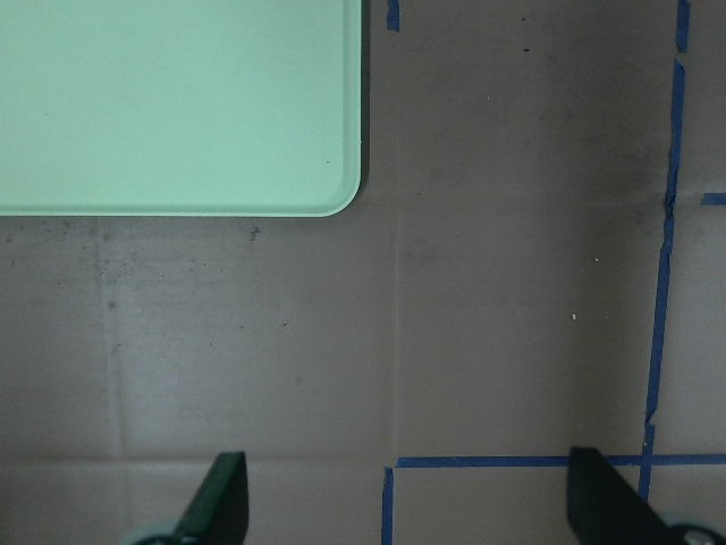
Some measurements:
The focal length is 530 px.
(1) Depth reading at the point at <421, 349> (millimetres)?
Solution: 461
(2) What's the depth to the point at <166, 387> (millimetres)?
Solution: 462
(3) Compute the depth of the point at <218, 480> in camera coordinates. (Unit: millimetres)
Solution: 127
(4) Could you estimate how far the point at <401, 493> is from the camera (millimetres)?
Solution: 482
